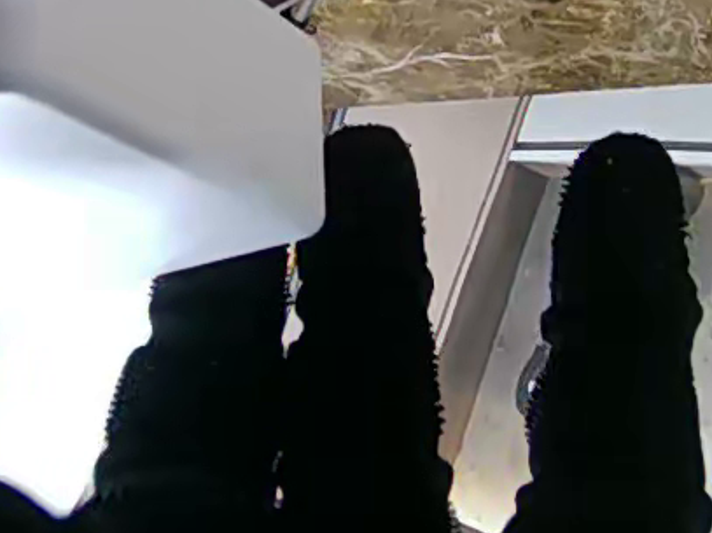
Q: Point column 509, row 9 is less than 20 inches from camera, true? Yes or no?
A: No.
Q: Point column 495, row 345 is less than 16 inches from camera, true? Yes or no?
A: No.
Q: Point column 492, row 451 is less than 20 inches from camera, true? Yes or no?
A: No.
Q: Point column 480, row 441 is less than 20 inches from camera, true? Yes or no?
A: No.
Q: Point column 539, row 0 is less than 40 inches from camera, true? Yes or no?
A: Yes.
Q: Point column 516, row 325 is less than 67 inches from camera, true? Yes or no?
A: Yes.
